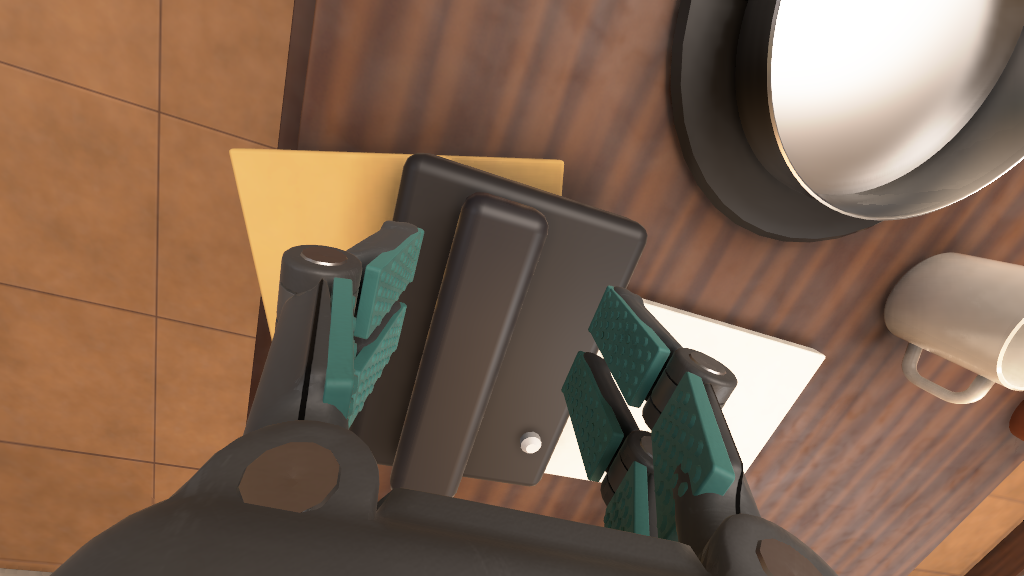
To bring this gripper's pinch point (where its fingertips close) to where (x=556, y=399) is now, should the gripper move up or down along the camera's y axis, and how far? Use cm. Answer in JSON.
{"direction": "down", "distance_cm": 7.6}

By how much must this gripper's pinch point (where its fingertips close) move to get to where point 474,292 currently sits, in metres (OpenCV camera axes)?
(-0.018, -0.014, 0.094)

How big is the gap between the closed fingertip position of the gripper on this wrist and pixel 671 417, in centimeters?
6.2

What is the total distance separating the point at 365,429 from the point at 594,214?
0.244 meters

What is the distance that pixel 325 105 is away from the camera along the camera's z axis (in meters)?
0.269

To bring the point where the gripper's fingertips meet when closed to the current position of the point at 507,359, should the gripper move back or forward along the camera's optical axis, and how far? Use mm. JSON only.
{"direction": "forward", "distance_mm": 154}

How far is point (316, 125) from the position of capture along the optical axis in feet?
0.895

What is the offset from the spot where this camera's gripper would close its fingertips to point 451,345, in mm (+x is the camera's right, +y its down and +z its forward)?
(-34, 21, 105)

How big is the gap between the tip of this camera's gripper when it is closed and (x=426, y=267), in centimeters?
13.6

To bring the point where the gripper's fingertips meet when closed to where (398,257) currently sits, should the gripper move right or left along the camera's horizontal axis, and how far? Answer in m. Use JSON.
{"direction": "left", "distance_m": 0.027}

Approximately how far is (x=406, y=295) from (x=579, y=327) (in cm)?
13.1

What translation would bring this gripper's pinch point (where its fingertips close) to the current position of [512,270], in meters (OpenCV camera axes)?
(0.005, -0.027, 0.091)

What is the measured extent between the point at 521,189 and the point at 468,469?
0.794 feet

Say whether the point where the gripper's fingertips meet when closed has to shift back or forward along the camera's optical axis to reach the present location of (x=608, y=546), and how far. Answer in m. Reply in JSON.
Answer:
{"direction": "back", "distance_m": 0.086}

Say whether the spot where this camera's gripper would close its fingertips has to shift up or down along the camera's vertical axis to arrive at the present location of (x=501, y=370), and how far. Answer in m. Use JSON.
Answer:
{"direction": "down", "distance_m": 0.049}

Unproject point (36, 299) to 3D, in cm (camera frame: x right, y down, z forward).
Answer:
(-138.7, 3.4, 105.5)

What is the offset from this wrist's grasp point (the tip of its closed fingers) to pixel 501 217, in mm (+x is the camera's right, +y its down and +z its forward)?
(-1, -57, 80)

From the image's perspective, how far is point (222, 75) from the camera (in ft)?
2.987

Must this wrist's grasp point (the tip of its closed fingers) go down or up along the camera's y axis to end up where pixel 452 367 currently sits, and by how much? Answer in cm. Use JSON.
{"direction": "down", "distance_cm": 3.6}

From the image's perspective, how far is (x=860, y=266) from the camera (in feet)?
1.206
